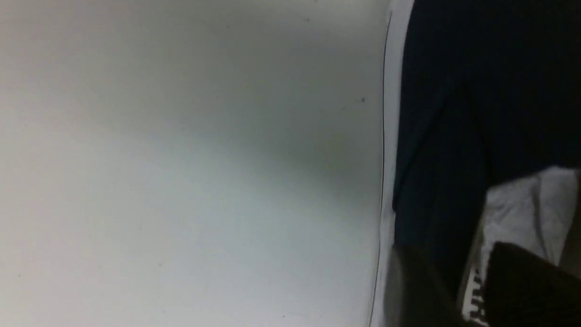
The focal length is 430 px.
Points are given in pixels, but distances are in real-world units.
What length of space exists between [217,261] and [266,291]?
1.03 inches

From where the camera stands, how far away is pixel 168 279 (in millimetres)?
191

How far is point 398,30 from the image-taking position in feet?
0.735

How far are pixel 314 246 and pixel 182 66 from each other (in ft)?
0.349

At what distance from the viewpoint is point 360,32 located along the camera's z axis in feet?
0.717

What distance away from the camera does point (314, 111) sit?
0.688 ft

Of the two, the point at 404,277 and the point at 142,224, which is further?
the point at 142,224

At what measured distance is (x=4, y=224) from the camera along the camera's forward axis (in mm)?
188

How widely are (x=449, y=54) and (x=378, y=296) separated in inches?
4.98

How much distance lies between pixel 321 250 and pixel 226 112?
80 mm

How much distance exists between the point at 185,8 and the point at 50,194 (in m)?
0.107

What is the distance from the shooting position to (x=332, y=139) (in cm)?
20.8

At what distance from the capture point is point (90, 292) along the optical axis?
187 millimetres

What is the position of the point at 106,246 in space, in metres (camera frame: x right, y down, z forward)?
(-0.082, 0.037, 0.191)

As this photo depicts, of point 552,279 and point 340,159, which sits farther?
point 340,159

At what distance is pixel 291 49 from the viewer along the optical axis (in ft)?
0.701

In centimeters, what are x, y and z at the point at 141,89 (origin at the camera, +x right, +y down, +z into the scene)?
(-7.0, -3.5, 20.3)

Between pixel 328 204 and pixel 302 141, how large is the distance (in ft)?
0.107

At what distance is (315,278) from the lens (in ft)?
0.648

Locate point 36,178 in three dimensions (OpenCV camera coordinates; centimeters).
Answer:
(-11.3, 0.7, 19.3)

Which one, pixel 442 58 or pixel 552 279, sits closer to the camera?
pixel 552 279
